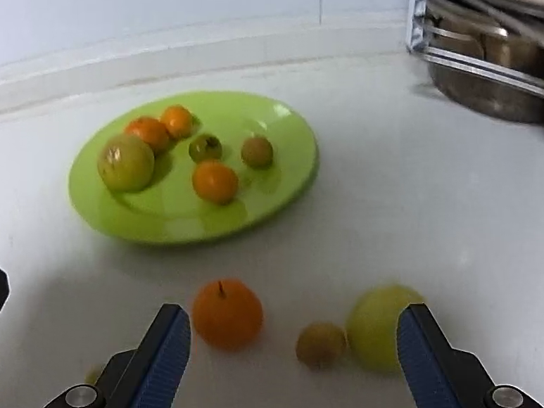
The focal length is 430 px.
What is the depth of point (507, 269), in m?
0.283
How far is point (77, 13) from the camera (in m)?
0.460
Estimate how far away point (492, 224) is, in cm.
31.8
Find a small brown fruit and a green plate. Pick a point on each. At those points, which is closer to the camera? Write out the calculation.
Small brown fruit: at (321, 345), depth ≈ 22.3 cm
Green plate: at (281, 190), depth ≈ 32.8 cm
Compare the depths: 22.3 < 32.8
Closer to the camera: small brown fruit
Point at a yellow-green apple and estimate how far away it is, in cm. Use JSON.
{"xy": [383, 327], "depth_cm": 21.3}
